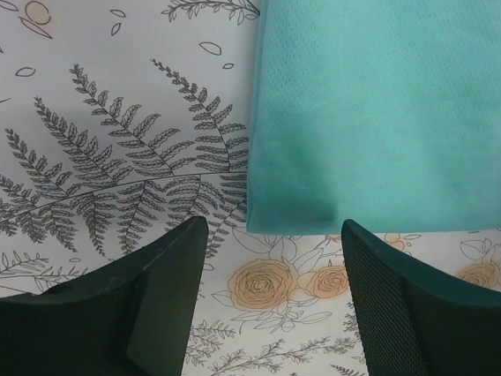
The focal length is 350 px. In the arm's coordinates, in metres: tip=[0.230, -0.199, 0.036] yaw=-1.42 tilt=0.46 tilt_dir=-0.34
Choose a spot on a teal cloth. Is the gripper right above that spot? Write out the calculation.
Teal cloth: pixel (407, 110)
Spot straight below the gripper: (267, 217)
Error right in the picture ≈ 0.062 m
Error up in the picture ≈ 0.045 m
Picture right, in the arm's axes = (cos(yaw), sin(yaw)) = (cos(-1.42), sin(-1.42)) = (0.150, -0.989)
Picture up, in the arm's axes = (-sin(yaw), cos(yaw)) = (0.989, 0.150)
Move = error right * picture right + error up * picture up = 0.062 * (0.150, -0.989) + 0.045 * (0.989, 0.150) = (0.054, -0.055) m
Goal = tip + move = (0.230, -0.199) + (0.054, -0.055) = (0.284, -0.254) m
Length of the move = sqrt(0.054^2 + (-0.055)^2) = 0.077 m
Lined up (within 0.02 m)? 0.077 >= 0.02, so no
